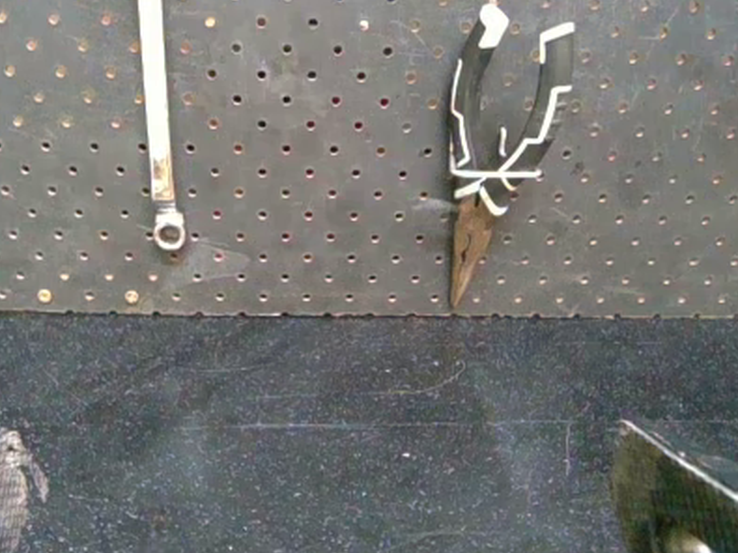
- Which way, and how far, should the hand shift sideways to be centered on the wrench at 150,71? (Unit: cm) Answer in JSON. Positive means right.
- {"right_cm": -9.4}
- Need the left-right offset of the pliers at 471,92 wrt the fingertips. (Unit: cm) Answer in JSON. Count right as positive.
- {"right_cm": 7.3}
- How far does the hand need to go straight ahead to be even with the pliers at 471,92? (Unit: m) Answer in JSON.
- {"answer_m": 0.257}
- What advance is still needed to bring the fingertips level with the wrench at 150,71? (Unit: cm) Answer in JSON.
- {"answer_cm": 24.0}
